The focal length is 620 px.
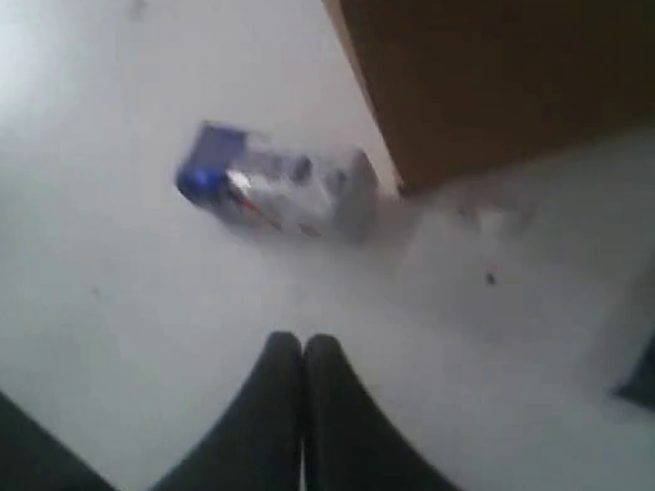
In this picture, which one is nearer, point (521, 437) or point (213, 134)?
point (521, 437)

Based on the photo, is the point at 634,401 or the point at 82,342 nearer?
the point at 634,401

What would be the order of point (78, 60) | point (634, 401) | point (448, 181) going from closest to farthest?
point (634, 401)
point (448, 181)
point (78, 60)

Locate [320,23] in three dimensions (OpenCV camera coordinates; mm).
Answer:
(-5, -148, 406)

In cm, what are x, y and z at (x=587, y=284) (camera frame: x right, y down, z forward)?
(12.0, 1.8, 29.5)

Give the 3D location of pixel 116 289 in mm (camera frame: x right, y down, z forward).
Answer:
(-127, 26, 367)

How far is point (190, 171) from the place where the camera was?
334mm

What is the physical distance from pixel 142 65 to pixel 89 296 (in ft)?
0.575

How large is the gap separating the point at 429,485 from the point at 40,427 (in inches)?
13.13

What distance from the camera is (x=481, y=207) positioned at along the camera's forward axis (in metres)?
0.324

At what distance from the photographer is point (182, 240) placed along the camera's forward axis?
36.8 centimetres

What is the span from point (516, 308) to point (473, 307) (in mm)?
19

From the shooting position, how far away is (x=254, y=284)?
0.344 meters

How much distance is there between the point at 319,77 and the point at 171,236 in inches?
5.37

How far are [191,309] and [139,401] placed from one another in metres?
0.055

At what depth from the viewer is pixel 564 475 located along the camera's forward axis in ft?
0.885

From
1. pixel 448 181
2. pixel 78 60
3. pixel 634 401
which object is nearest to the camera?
pixel 634 401

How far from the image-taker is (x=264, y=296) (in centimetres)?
33.9

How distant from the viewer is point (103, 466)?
326 millimetres

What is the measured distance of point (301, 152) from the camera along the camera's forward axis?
0.310m

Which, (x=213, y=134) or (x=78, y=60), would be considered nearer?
(x=213, y=134)

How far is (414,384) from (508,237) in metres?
0.087

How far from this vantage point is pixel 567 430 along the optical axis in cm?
27.5
